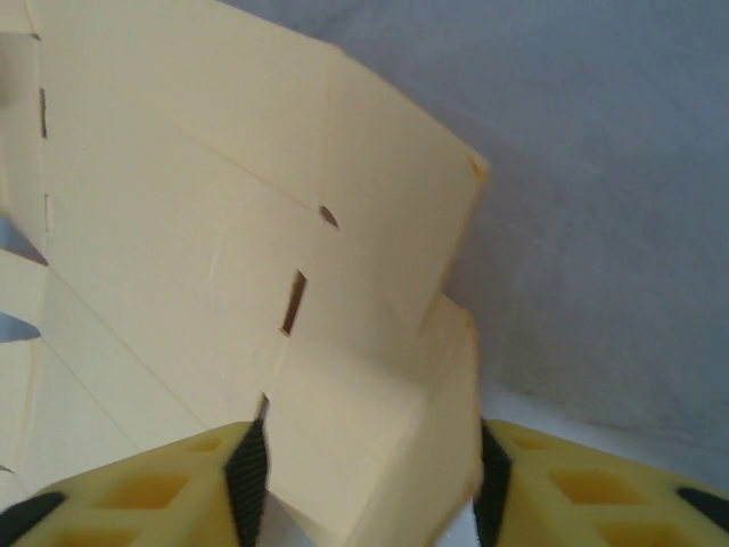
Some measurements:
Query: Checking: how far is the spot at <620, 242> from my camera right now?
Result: 91 millimeters
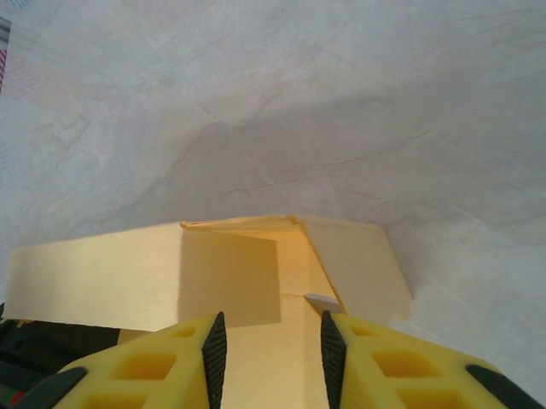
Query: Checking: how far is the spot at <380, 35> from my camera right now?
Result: 192 millimeters
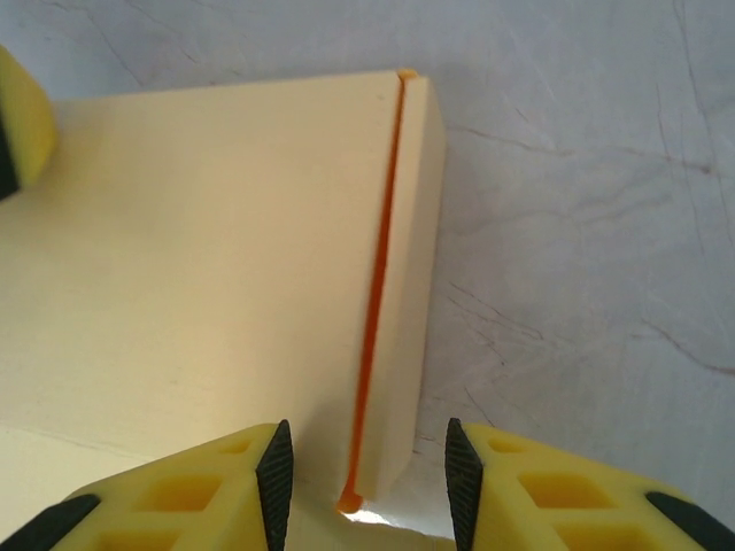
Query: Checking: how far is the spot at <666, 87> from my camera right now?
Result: 127 millimeters
